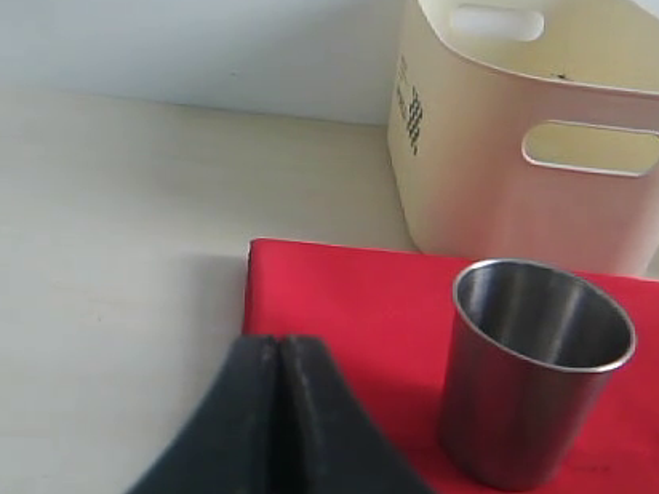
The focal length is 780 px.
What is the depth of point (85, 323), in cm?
42.3
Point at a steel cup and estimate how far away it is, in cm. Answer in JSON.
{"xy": [536, 373], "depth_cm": 30.5}
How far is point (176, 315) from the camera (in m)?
0.438
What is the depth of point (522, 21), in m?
0.649
